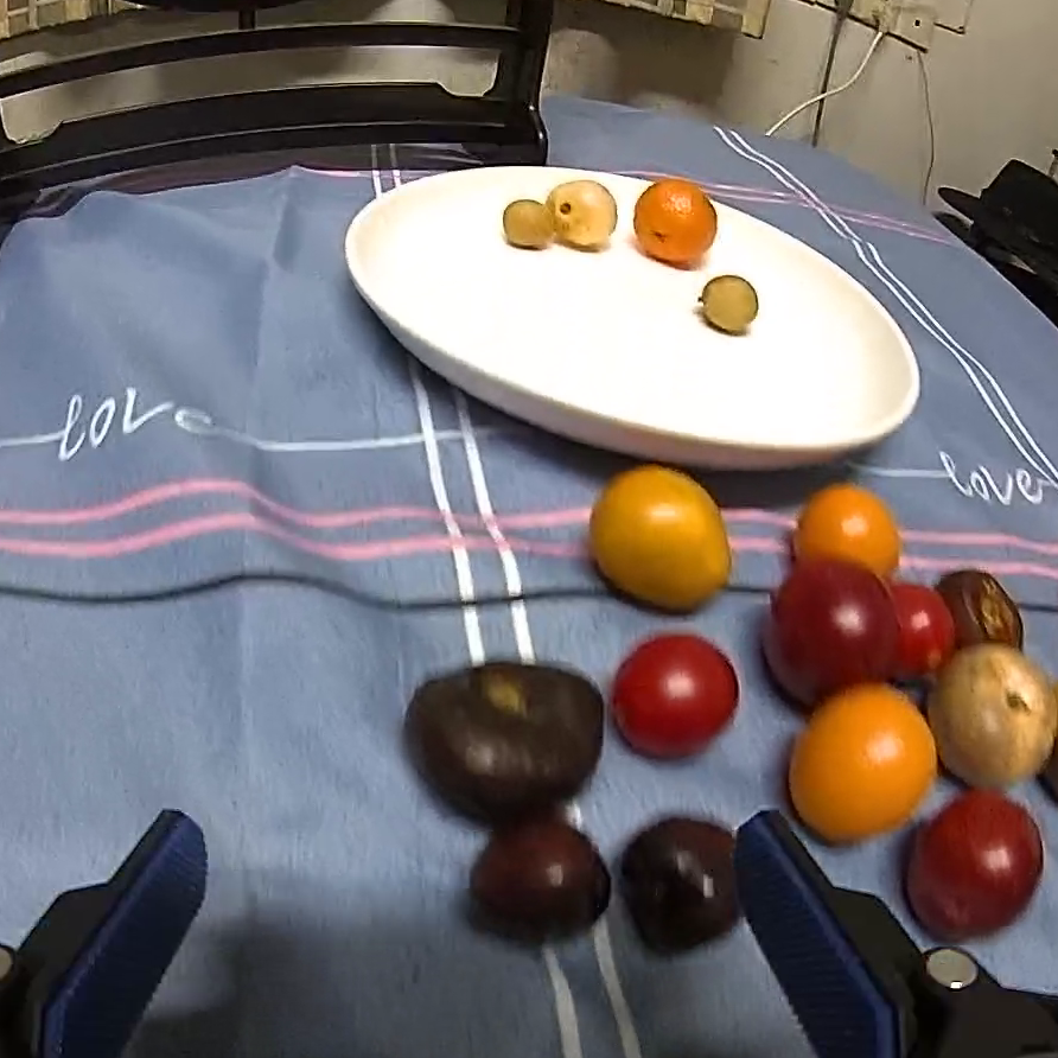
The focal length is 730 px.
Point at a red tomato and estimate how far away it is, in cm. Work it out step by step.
Position in the image: (674, 690)
Edge pixels: (626, 741), (718, 650)
Apparent size = sqrt((718 - 626)^2 + (741 - 650)^2) = 129 px
True size ≈ 3.2 cm
Depth = focal length * true size / apparent size = 730 * 3.2 / 129 = 18.1 cm
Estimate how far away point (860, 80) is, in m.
0.85
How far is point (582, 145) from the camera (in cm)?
45.0
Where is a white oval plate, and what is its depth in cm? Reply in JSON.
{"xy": [594, 348], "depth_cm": 28.6}
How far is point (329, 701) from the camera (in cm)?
17.8
